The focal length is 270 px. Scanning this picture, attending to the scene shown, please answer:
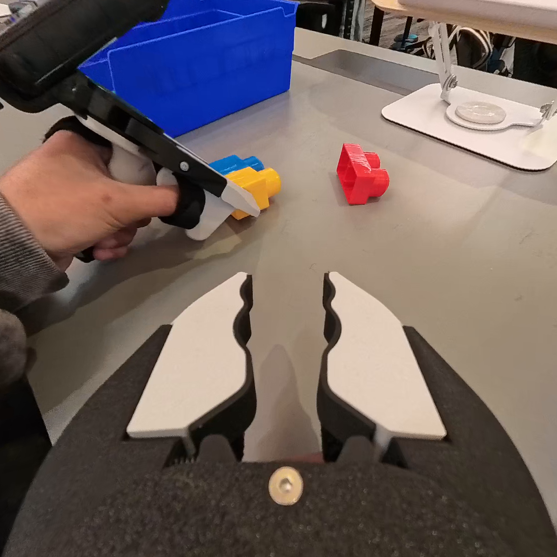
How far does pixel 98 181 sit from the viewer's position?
19.3 cm

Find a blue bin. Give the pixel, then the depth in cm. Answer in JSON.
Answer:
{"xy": [203, 61], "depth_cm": 36.6}

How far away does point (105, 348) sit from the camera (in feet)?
0.668

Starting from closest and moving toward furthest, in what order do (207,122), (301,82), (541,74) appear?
(207,122), (301,82), (541,74)

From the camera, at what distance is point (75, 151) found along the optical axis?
0.634 ft

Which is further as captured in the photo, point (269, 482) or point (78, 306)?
point (78, 306)

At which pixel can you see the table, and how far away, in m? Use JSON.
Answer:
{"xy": [422, 269], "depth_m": 0.231}

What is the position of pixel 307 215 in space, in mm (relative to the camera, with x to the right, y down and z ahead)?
(31, -64, 285)

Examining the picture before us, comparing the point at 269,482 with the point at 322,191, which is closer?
the point at 269,482

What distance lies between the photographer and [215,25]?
13.82 inches

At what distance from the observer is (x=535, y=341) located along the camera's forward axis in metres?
0.184

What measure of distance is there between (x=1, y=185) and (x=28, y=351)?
0.114 metres

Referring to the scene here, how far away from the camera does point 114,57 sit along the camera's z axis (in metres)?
0.304

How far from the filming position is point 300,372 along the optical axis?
182 millimetres

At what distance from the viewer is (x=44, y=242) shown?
18.4 cm

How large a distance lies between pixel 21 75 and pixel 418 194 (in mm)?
317

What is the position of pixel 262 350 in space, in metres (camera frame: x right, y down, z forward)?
(-0.010, 0.052, 0.194)

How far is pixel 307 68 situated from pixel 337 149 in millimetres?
304

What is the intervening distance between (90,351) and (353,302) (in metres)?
0.198
